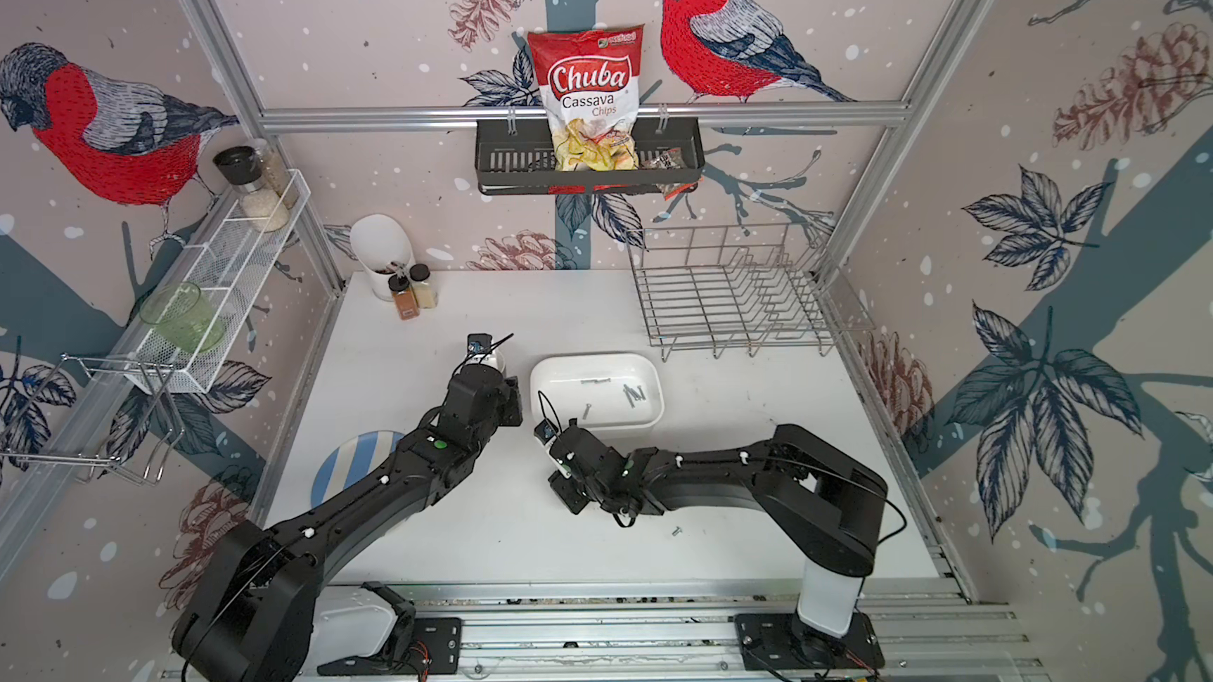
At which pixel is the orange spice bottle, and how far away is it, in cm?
(406, 299), 112.3 cm
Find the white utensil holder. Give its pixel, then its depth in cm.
(380, 242), 113.9 cm
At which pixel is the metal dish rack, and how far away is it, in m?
(754, 288), 1.126 m
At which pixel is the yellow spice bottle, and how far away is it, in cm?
(420, 271), 112.5 cm
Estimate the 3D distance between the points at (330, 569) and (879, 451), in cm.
94.4
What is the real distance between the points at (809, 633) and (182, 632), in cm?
68.6
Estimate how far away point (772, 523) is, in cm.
49.8
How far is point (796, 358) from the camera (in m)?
1.09
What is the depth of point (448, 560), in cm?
84.5
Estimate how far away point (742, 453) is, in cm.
53.7
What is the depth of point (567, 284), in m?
1.26
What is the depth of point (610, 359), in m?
1.01
